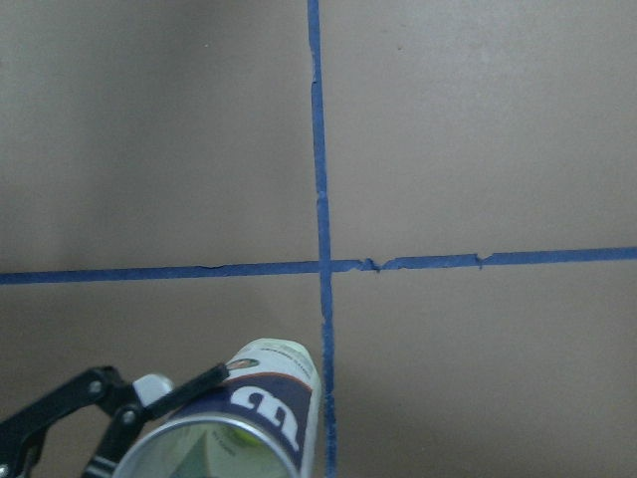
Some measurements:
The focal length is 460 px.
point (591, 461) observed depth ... 35.8 cm
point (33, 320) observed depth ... 40.5 cm
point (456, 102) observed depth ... 39.4 cm
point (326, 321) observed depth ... 38.5 cm
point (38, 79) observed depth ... 42.7 cm
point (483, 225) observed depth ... 38.2 cm
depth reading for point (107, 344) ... 39.8 cm
